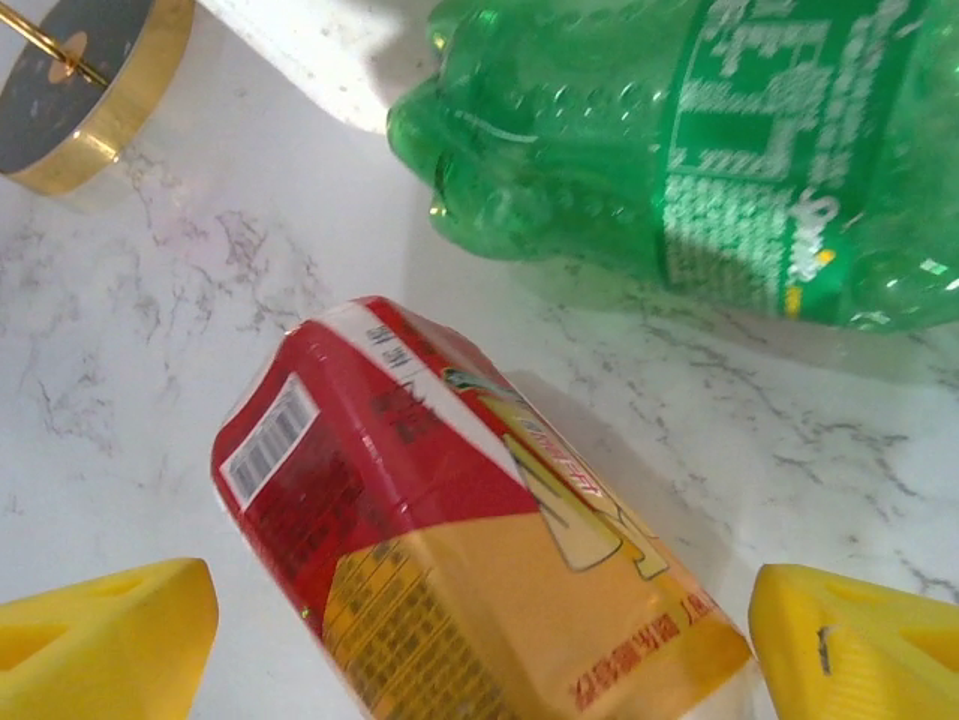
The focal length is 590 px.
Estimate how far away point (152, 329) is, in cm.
24.5
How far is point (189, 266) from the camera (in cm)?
24.7
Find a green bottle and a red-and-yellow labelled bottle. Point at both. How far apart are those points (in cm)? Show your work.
Green bottle: pixel (719, 150), depth ~ 9.1 cm
Red-and-yellow labelled bottle: pixel (435, 555), depth ~ 8.4 cm
Gap across the image ~ 7.5 cm
Depth gap = 9.1 - 8.4 = 0.7 cm
Straight-line distance = sqrt(gap across the image**2 + depth gap**2) = sqrt(7.5**2 + 0.7**2) = 7.5 cm
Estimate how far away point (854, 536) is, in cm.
11.3
